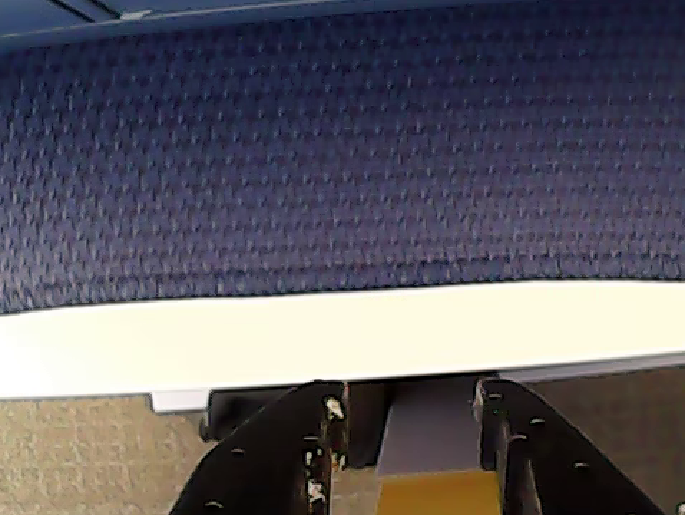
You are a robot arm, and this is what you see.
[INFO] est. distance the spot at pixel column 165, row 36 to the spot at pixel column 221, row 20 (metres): 0.022
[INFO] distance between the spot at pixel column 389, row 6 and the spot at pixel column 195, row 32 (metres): 0.073
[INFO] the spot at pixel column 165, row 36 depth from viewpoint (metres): 0.352
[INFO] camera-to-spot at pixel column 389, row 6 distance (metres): 0.347
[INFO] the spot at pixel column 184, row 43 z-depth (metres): 0.352
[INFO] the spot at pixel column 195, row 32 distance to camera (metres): 0.352
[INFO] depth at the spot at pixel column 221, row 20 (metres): 0.352
